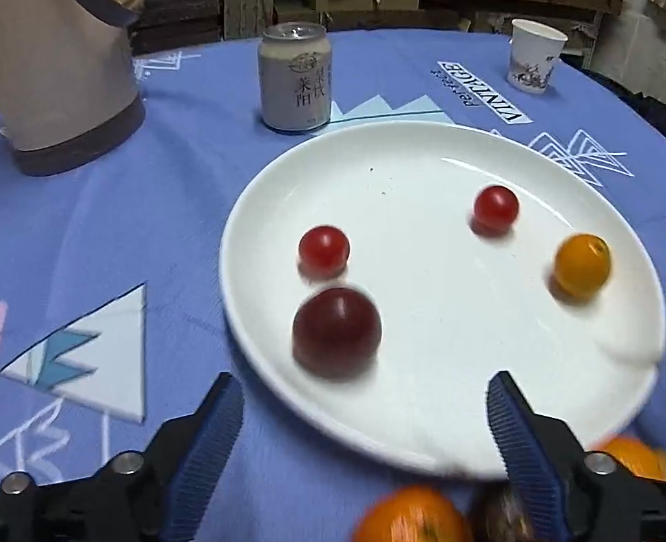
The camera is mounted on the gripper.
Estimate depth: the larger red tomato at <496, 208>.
approx. 249 millimetres

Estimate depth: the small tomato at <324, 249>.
approx. 223 millimetres

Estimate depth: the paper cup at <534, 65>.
approx. 432 millimetres

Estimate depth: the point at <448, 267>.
approx. 246 millimetres

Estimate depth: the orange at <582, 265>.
approx. 208 millimetres

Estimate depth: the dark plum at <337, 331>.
approx. 176 millimetres

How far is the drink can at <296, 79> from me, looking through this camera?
approx. 327 millimetres

